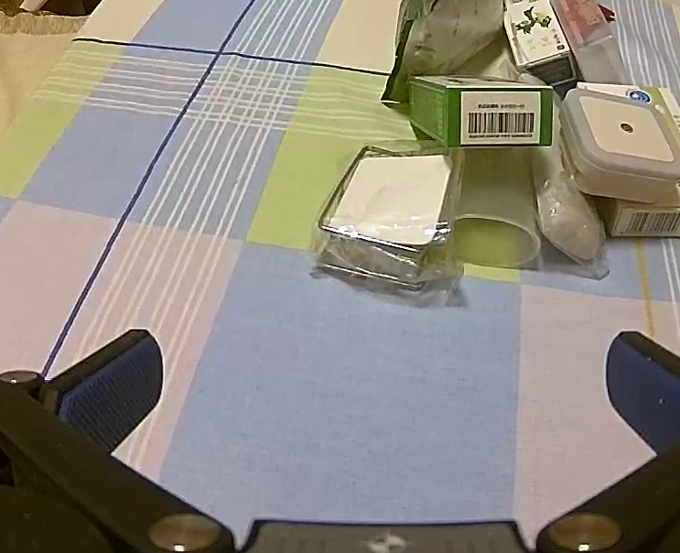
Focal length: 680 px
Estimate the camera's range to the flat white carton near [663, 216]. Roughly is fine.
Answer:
0.35 m
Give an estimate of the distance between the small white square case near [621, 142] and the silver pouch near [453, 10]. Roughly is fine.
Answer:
0.14 m
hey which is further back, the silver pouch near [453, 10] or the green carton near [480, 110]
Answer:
the silver pouch
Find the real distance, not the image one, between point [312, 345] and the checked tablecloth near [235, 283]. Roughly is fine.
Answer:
0.05 m
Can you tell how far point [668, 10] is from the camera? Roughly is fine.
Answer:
0.52 m
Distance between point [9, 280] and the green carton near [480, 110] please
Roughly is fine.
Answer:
0.26 m
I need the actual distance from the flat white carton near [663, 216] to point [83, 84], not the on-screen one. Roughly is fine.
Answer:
0.39 m
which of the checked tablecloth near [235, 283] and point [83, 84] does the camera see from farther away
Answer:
point [83, 84]
